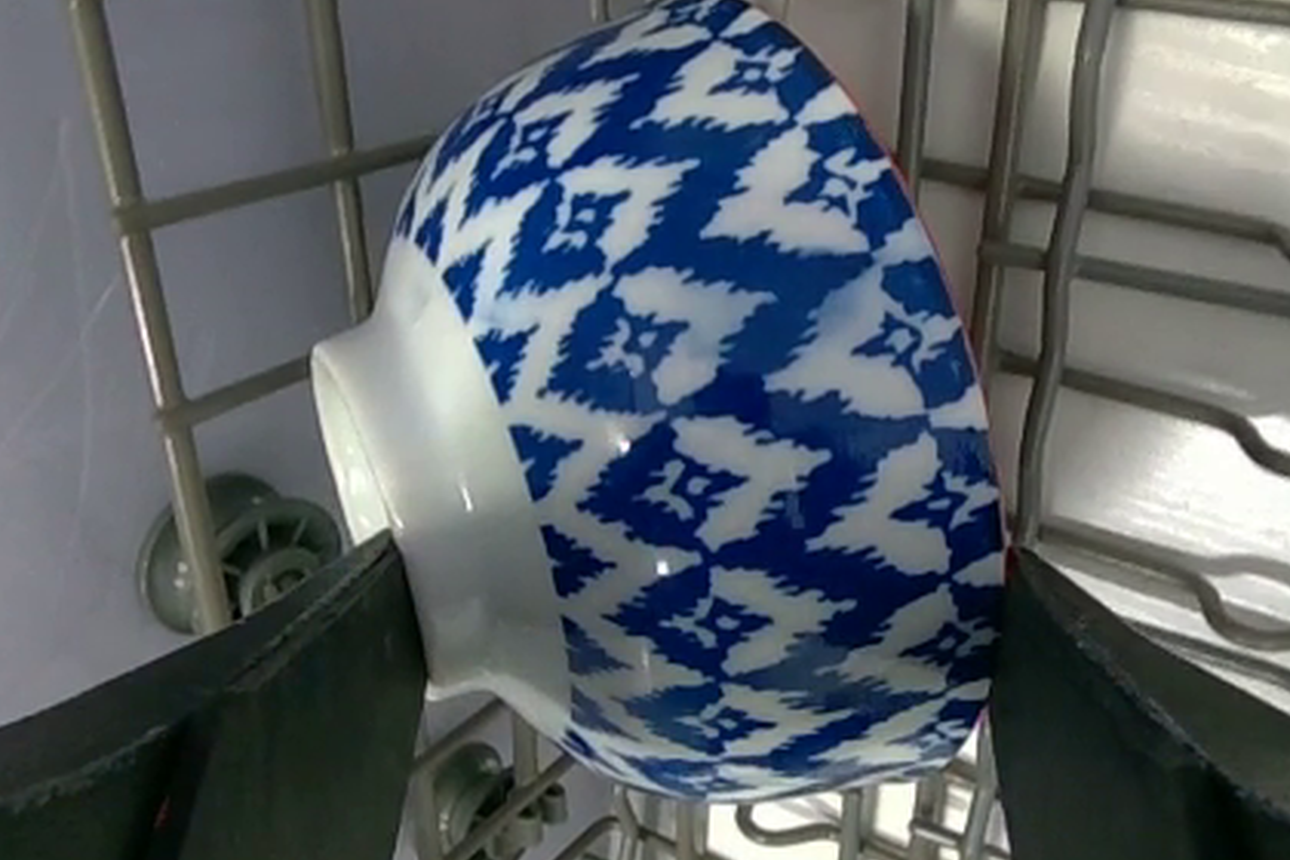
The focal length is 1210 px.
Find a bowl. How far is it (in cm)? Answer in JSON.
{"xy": [655, 413], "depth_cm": 11.9}
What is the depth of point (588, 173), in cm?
12.5
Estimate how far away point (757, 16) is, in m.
0.133
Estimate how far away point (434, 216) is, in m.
0.137
